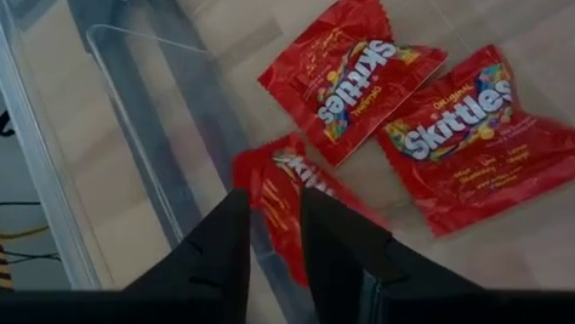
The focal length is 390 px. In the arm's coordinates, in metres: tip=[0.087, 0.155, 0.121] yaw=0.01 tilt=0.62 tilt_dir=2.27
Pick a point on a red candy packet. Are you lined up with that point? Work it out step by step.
Red candy packet: at (479, 154)
Where the gripper would land if it went straight down: (345, 194)
Error right in the image ≈ 0.066 m
Error up in the image ≈ 0.019 m
Image right, in the arm's axes = (cos(yaw), sin(yaw)) = (cos(0.01), sin(0.01)) = (1.000, 0.010)
Image up, in the arm's axes = (-sin(yaw), cos(yaw)) = (-0.010, 1.000)
Move = error right · image right + error up · image up = 0.066 · (1.000, 0.010) + 0.019 · (-0.010, 1.000) = (0.066, 0.020) m
Target = tip + move = (0.087, 0.155) + (0.066, 0.020) = (0.153, 0.175) m
Distance to move = √(0.066² + 0.020²) = 0.069 m
Lined up (within 0.02 m)? 0.069 ≥ 0.02, so no
